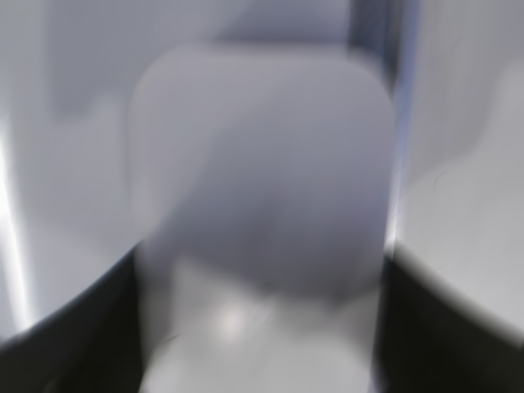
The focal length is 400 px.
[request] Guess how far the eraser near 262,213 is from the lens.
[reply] 3.8 inches.
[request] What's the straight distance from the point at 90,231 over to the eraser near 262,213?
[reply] 3.0 inches.
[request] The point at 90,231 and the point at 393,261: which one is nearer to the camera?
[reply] The point at 393,261.
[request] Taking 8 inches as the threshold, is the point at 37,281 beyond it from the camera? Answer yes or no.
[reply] No.
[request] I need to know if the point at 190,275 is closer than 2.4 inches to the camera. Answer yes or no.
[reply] No.
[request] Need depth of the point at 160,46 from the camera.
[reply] 4.9 inches.
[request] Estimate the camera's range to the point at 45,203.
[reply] 5.5 inches.
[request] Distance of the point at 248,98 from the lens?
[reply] 3.6 inches.
